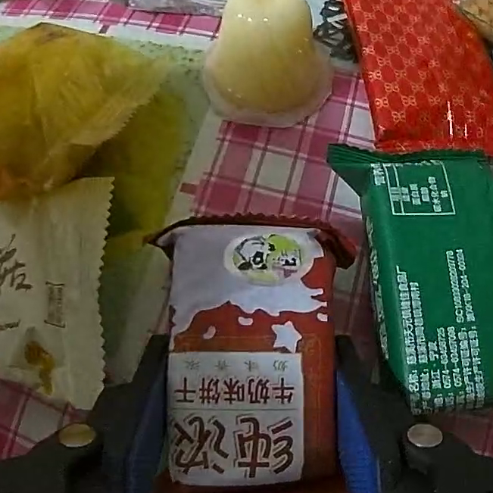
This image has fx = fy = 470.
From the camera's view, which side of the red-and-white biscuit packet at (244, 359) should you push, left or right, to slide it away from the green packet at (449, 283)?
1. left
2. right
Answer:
2.
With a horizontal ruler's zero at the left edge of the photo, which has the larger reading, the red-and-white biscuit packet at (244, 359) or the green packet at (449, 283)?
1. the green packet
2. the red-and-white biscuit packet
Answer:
1.
